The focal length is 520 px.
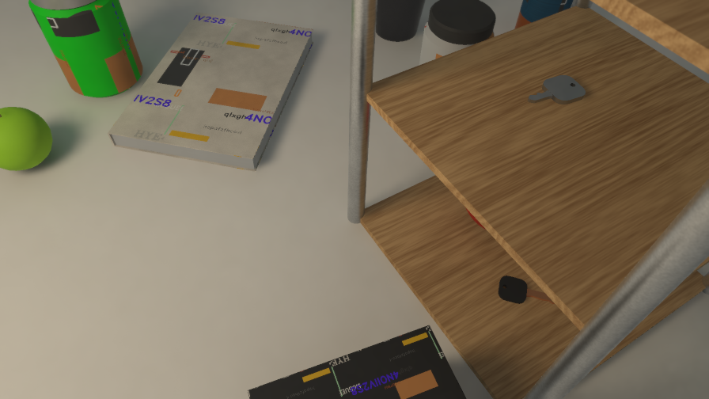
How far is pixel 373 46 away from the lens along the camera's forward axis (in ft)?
1.147

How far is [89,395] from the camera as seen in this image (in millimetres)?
394

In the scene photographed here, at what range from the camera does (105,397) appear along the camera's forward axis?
1.291 ft

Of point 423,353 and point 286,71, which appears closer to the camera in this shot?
point 423,353

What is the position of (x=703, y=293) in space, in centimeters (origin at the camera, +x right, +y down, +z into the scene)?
(30.9, 8.3, 46.1)

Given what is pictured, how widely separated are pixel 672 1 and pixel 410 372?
9.80 inches

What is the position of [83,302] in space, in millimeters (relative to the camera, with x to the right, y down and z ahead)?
(-231, 88, 442)

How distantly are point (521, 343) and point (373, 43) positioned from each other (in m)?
0.264

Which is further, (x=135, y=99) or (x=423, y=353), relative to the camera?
(x=135, y=99)

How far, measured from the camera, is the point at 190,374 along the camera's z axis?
406 mm

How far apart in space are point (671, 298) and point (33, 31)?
79.7 centimetres

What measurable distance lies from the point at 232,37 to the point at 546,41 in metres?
0.392

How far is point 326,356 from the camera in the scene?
0.417m

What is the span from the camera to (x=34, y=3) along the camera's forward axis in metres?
0.518

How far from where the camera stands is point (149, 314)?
17.19 inches

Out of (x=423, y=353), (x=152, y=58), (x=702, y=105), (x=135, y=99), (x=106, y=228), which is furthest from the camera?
(x=152, y=58)

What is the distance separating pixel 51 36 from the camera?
539 millimetres

